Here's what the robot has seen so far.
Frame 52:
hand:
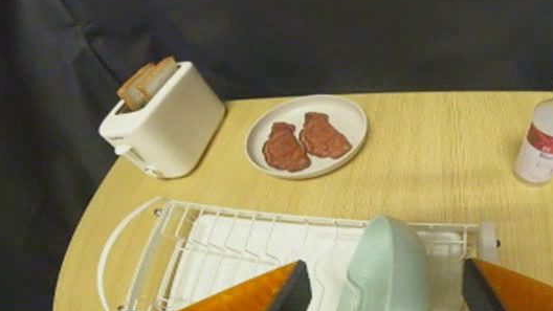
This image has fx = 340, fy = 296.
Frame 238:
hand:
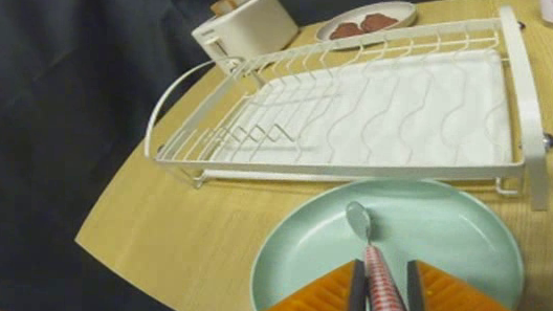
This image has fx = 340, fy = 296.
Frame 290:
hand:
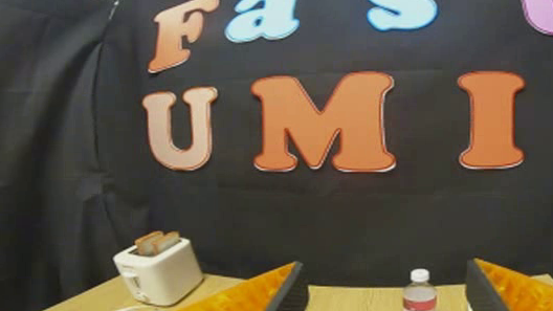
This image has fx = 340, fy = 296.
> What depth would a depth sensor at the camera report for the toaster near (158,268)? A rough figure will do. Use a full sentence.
From the lens, the toaster near (158,268) is about 69 centimeters away.
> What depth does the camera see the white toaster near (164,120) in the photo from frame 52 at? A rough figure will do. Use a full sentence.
The white toaster near (164,120) in the photo from frame 52 is at a depth of 53 centimeters.
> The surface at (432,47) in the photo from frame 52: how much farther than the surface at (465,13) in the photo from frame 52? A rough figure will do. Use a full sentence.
The depth of the surface at (432,47) in the photo from frame 52 exceeds that of the surface at (465,13) in the photo from frame 52 by 8 centimeters.
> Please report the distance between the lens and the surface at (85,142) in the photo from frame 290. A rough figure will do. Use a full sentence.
The image puts the surface at (85,142) in the photo from frame 290 at a depth of 105 centimeters.
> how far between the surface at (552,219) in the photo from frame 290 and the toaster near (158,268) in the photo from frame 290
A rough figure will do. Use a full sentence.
From the surface at (552,219) in the photo from frame 290 to the toaster near (158,268) in the photo from frame 290 it is 89 centimeters.
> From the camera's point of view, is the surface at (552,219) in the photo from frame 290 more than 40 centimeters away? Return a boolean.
True
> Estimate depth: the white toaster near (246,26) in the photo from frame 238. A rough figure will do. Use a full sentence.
Looking through the camera, the white toaster near (246,26) in the photo from frame 238 is about 62 centimeters away.
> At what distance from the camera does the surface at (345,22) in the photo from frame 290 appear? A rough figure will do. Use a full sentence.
The estimated depth of the surface at (345,22) in the photo from frame 290 from the camera is 73 centimeters.
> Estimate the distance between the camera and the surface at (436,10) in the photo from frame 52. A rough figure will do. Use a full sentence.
Measured from the camera, the surface at (436,10) in the photo from frame 52 is 44 centimeters away.
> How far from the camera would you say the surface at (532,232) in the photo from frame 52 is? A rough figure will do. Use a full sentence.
Seen from the camera, the surface at (532,232) in the photo from frame 52 lies at a depth of 31 centimeters.
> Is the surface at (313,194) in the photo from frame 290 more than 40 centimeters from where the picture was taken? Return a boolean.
True
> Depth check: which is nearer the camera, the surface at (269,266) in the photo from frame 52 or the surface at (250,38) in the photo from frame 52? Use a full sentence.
Measured from the camera, the closer of the surface at (269,266) in the photo from frame 52 and the surface at (250,38) in the photo from frame 52 is the surface at (269,266) in the photo from frame 52.
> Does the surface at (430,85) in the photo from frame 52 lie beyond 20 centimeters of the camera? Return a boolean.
True
